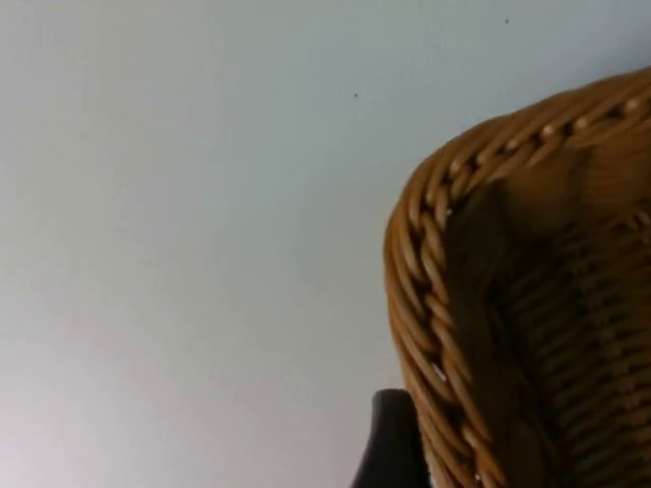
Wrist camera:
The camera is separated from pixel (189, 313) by 22 cm.
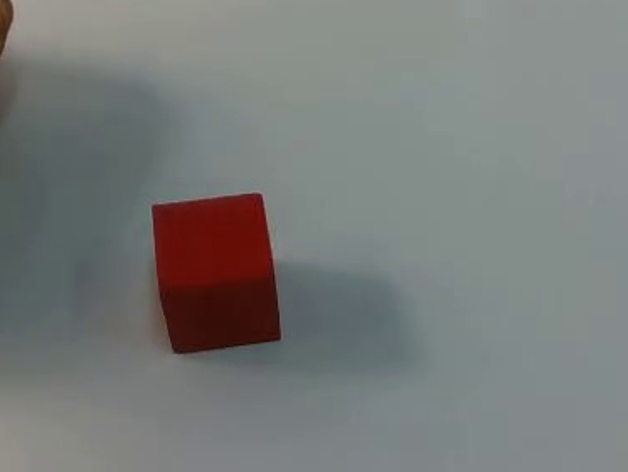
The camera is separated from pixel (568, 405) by 43 cm.
